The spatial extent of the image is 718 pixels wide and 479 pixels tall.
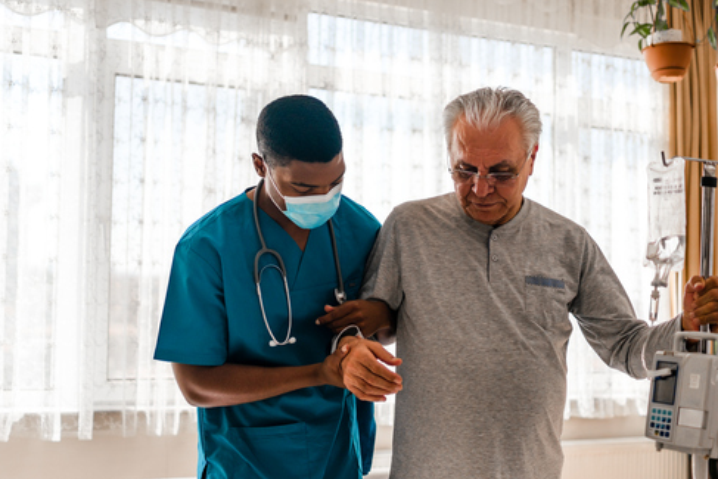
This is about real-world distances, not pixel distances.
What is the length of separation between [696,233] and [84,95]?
9.30 feet

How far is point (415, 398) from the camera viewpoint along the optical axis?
156 cm

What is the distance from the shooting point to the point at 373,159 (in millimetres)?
3616

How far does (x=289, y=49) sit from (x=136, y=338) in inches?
49.2

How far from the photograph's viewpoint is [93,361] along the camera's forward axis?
10.2ft

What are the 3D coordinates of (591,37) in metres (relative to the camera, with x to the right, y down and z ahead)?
(1.07, -0.93, 4.07)

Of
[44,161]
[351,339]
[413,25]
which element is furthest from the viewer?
[413,25]

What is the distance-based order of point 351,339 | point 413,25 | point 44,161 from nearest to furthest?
point 351,339 → point 44,161 → point 413,25

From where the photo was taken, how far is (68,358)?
312cm

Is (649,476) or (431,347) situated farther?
(649,476)

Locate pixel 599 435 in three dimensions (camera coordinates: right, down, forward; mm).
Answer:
(1131, 923, 4082)

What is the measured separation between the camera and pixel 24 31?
3.11 metres

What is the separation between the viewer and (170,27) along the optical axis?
130 inches

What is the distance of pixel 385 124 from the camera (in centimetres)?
364

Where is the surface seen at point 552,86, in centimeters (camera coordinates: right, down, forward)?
(87, -69, 400)

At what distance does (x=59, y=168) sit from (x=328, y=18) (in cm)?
120

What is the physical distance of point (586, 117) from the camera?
4.03 m

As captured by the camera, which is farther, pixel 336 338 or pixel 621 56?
pixel 621 56

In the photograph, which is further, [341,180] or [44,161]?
[44,161]

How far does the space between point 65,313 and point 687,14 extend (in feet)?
10.4

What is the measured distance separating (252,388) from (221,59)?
7.07 feet

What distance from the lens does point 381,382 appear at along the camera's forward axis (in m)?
1.33

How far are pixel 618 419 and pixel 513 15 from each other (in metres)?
1.93
